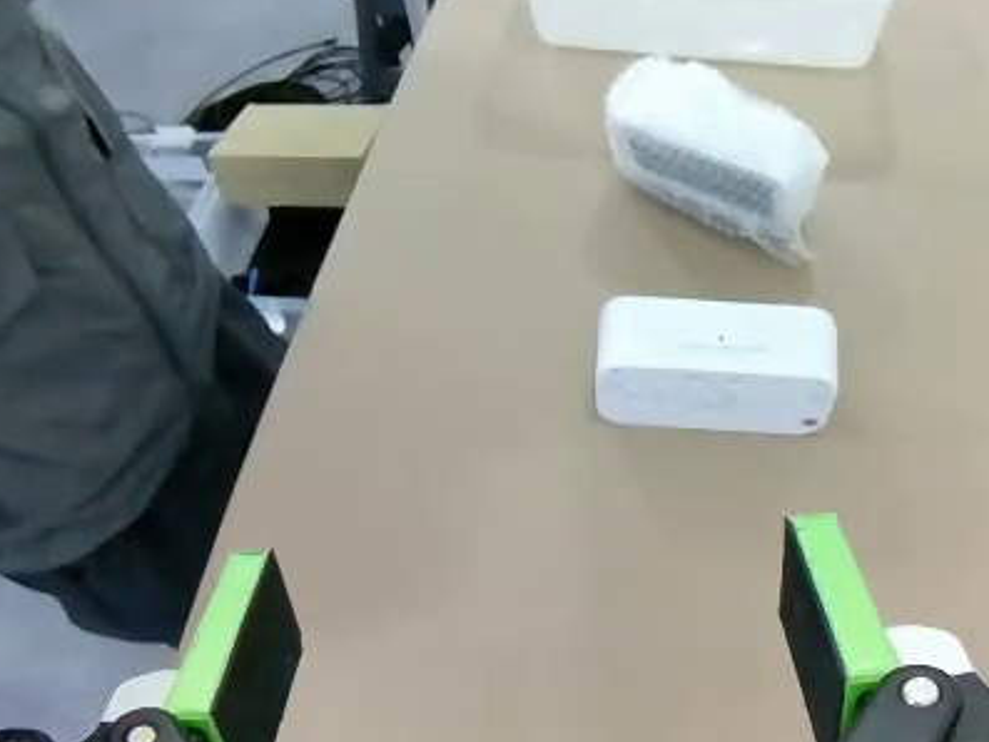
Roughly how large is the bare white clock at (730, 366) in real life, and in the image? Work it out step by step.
Actual size ≈ 13.3 cm
Edges: (595, 359), (836, 372)
Size in pixels = √((836 − 595)² + (372 − 359)²) = 241 px
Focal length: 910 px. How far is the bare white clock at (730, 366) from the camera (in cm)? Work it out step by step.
Distance from the camera = focal length × actual size / size in pixels = 910 × 13.3 / 241 = 50.2 cm
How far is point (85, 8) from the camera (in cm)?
269.4
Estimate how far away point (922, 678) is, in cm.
9.2
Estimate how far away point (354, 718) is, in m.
0.444
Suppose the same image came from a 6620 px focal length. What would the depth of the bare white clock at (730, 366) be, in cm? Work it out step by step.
Distance from the camera = focal length × actual size / size in pixels = 6620 × 13.3 / 241 = 365.3 cm
